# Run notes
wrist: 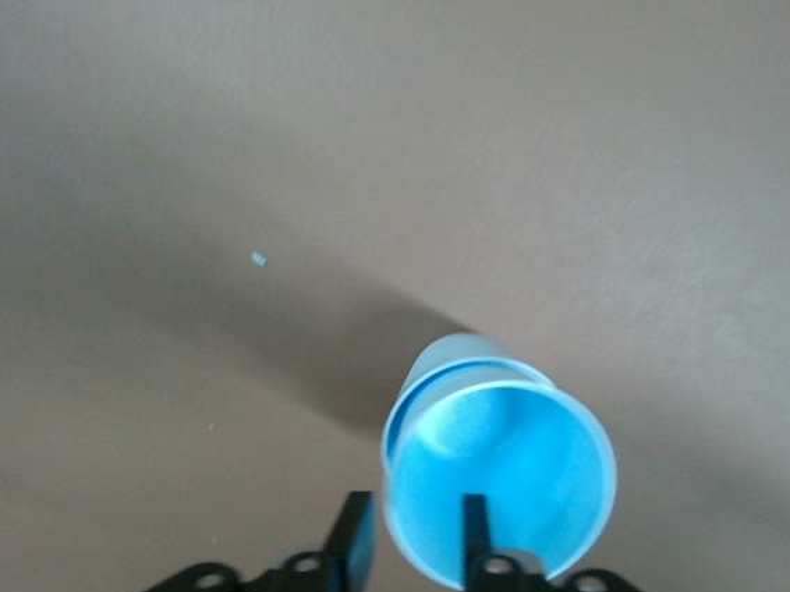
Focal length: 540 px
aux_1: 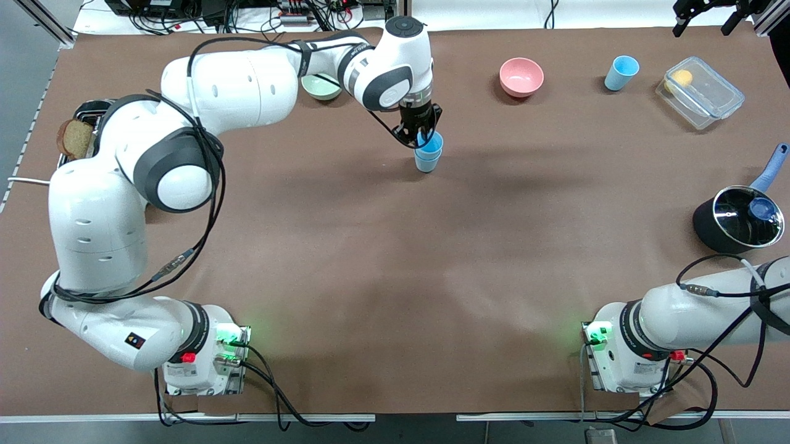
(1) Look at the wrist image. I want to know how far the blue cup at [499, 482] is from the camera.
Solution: approx. 0.258 m
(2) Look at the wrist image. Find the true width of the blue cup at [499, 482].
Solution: approx. 0.091 m
